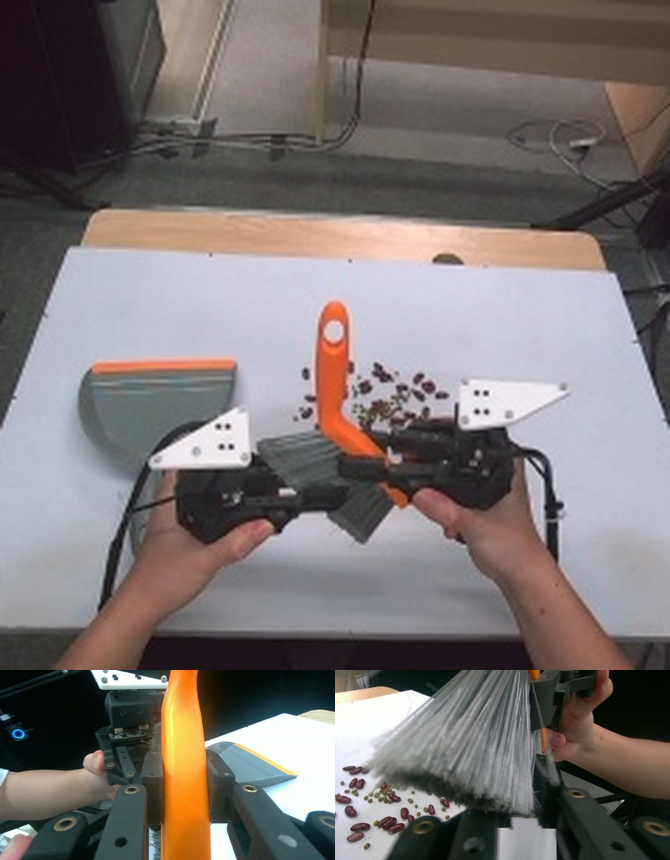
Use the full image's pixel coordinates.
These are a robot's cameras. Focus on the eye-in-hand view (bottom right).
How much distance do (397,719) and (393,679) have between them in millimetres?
973

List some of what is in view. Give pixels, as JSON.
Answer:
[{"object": "bristles", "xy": [434, 762]}]

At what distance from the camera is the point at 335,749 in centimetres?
26.7

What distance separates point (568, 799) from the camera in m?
0.071

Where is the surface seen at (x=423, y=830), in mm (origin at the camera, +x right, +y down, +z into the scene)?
(-28, 23, 61)

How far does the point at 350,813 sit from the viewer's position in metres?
0.192

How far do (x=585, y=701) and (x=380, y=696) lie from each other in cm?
52.7

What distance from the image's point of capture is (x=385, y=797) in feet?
0.724

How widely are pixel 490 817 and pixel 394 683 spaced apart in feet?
4.547

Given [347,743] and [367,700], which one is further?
[367,700]

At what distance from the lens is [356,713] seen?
363 millimetres

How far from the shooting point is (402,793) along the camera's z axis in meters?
0.236

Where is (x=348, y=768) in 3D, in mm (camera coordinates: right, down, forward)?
(-219, 5, 241)

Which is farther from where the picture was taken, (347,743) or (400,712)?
(400,712)

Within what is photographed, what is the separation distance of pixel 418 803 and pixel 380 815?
43 mm

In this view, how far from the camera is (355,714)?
1.179 feet

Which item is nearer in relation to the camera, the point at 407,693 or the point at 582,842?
the point at 582,842

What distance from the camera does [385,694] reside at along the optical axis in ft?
1.675
